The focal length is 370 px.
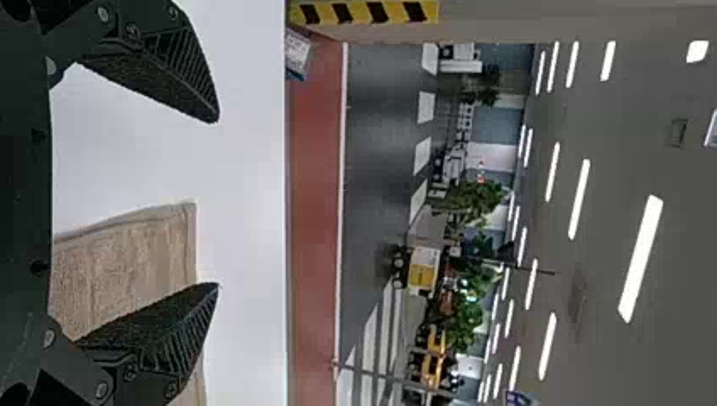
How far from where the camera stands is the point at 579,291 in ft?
17.215

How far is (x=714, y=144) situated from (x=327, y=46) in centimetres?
262.9

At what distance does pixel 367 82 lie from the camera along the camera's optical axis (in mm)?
3618

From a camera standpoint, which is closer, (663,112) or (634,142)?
(663,112)

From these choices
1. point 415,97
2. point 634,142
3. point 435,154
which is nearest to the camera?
point 634,142

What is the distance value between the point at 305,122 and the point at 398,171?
121.66 inches

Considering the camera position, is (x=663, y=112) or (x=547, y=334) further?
(x=547, y=334)

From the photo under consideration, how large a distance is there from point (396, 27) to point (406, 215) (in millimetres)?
4861

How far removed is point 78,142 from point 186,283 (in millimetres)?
165

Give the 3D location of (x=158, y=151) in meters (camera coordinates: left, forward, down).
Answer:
(0.173, 0.314, -0.043)

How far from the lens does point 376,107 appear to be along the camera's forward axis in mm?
3983

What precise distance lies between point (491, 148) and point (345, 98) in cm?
1124.5

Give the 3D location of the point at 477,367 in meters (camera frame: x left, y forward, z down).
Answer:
(-4.450, 13.616, 6.227)

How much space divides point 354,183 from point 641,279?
290.8 centimetres

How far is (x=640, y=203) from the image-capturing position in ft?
12.229

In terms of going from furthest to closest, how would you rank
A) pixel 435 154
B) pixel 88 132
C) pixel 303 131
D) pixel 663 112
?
pixel 435 154 > pixel 663 112 > pixel 303 131 > pixel 88 132

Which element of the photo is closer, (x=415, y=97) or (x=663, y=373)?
(x=663, y=373)

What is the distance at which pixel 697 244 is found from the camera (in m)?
2.712

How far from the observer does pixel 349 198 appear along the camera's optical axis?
3.546 m

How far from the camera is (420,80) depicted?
620.4 centimetres

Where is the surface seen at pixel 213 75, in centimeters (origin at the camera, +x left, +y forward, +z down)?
(14.4, 36.4, -12.6)

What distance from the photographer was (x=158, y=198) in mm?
319

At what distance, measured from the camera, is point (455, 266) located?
13.130 meters
